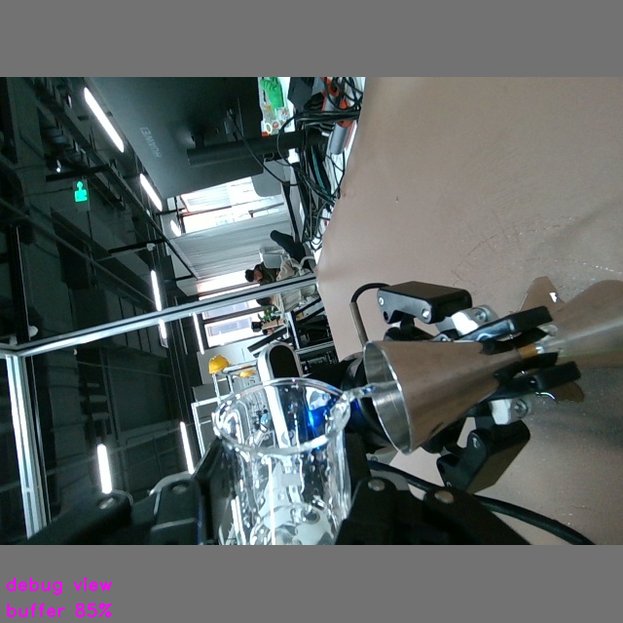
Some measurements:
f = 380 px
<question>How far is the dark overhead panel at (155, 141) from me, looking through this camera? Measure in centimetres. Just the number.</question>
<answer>87.9</answer>
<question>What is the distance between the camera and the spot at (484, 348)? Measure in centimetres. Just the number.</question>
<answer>16.9</answer>
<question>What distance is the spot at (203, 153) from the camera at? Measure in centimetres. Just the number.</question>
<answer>86.9</answer>
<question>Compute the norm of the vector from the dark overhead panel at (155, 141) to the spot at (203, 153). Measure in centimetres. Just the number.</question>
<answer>12.3</answer>
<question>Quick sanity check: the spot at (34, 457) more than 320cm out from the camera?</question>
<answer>No</answer>
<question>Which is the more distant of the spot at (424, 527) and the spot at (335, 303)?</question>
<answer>spot at (335, 303)</answer>
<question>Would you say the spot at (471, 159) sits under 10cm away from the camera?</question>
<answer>No</answer>
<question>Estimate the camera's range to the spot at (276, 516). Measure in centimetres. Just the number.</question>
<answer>13.3</answer>
